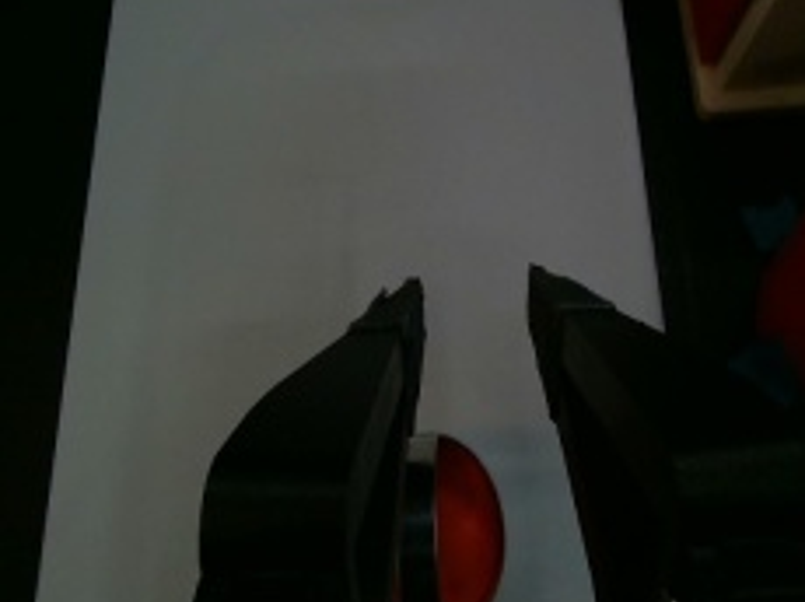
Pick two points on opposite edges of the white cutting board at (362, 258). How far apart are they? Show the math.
Physical size ≈ 26.2 cm
Edge pixels: (89, 223), (655, 297)
Apparent size = √((655 − 89)² + (297 − 223)²) = 571 px
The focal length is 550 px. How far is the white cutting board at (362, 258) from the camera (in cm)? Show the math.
Depth = focal length × physical size ÷ apparent size = 550 × 26.2 ÷ 571 = 25.2 cm
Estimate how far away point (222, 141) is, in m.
0.266
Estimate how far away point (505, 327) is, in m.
0.237
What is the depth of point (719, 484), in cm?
7.0
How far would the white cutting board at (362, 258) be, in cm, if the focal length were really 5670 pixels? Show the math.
Depth = focal length × physical size ÷ apparent size = 5670 × 26.2 ÷ 571 = 260.2 cm
